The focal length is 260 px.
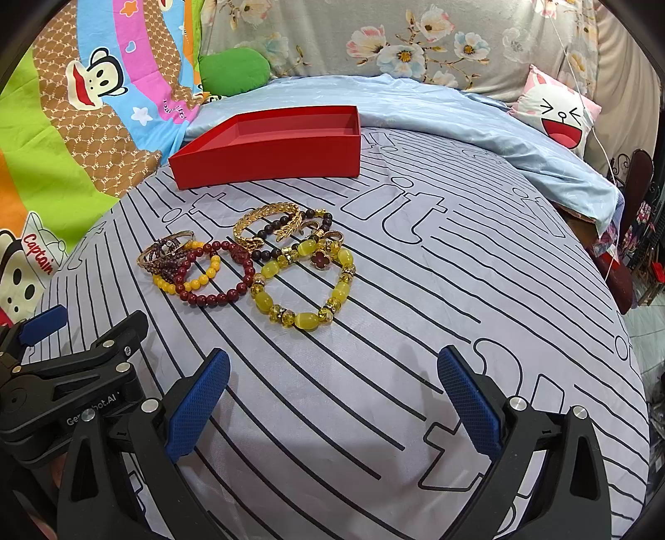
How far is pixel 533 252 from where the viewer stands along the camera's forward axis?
0.619 ft

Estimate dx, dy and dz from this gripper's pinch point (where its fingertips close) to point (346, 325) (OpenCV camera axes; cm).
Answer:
(0.6, -0.9, 2.1)

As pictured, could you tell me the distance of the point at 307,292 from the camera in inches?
6.64

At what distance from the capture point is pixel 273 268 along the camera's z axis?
0.578 ft

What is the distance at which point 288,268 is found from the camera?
0.184 m

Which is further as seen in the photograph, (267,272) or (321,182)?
(321,182)

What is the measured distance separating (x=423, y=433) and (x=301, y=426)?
5.9cm

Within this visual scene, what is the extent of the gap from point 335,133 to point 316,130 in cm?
4.1

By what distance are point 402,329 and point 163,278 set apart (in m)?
0.184

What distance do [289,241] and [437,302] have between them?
12.2cm

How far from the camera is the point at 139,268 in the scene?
0.189 meters

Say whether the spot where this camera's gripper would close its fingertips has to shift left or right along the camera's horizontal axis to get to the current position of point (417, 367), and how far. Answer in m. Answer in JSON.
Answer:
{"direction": "right", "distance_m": 0.045}

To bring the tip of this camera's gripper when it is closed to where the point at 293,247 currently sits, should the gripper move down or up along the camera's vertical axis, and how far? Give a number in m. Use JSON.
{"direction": "up", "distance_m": 0.060}

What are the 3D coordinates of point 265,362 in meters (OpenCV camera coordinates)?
(-0.038, 0.046, 0.134)

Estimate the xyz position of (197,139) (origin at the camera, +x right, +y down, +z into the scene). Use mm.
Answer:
(-203, -209, 304)

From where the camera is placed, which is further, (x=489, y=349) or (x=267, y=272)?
(x=267, y=272)

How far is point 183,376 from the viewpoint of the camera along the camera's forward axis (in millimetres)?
125

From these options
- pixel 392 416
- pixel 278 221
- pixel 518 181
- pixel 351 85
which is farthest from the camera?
pixel 351 85

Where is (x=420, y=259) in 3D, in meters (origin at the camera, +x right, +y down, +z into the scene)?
(0.065, -0.015, 0.185)

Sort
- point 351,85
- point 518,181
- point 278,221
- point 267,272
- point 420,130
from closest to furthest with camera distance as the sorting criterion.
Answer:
point 267,272, point 278,221, point 518,181, point 420,130, point 351,85

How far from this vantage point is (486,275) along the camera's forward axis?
0.565 ft

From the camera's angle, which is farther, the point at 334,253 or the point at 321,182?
the point at 321,182

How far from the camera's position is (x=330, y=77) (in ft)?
2.923

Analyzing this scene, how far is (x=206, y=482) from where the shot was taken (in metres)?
0.084

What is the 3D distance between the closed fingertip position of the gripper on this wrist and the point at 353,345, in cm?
1.5

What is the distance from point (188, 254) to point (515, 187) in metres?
0.400

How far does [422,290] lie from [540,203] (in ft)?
0.868
